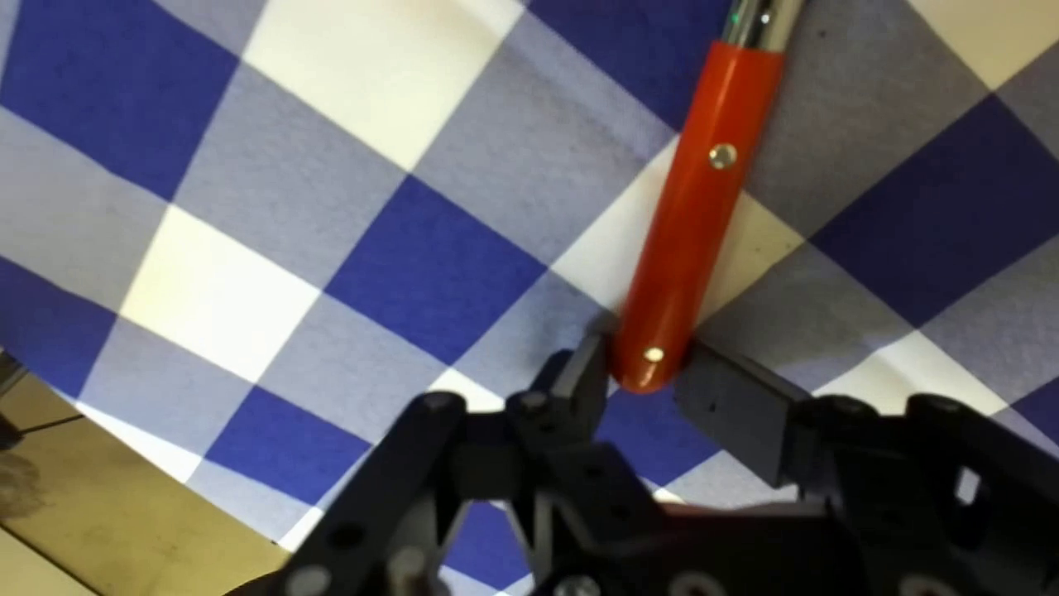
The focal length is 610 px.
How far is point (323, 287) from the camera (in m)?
0.164
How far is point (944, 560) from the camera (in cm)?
7.7
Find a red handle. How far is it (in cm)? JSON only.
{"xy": [740, 73], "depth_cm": 11.8}
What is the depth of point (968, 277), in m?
0.150
